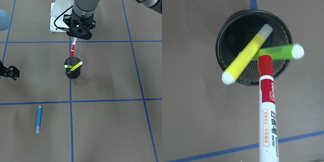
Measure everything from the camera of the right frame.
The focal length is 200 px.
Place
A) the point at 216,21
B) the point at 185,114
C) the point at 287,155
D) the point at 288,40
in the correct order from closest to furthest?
the point at 288,40 < the point at 216,21 < the point at 185,114 < the point at 287,155

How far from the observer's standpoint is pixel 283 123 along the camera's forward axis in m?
0.399

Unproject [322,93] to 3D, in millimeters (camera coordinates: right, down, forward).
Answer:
(156, 25, 380)

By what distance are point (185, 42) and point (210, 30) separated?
0.044 meters

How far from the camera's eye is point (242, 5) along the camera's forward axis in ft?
1.010

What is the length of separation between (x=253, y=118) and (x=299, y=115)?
94mm

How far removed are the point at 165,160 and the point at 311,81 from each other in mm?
329

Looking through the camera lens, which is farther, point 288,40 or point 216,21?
point 216,21

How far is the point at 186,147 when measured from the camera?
40.1 cm

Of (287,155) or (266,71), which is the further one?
(287,155)

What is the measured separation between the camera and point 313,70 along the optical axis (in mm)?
359

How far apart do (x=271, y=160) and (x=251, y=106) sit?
0.723 ft

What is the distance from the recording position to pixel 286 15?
319mm

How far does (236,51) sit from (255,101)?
112mm

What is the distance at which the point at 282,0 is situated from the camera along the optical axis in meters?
0.309

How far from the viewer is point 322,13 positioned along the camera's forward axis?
32.1 centimetres

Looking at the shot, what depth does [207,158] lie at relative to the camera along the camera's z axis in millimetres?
414

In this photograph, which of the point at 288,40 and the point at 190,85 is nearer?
the point at 288,40

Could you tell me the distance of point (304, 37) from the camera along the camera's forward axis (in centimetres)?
33.4

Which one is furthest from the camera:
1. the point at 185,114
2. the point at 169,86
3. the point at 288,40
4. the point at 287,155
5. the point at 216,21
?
the point at 287,155

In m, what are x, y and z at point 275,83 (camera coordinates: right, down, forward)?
(0.060, 0.005, 0.364)

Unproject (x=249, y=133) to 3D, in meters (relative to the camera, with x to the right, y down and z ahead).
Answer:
(0.014, 0.105, 0.400)

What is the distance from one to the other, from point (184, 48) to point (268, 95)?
191mm
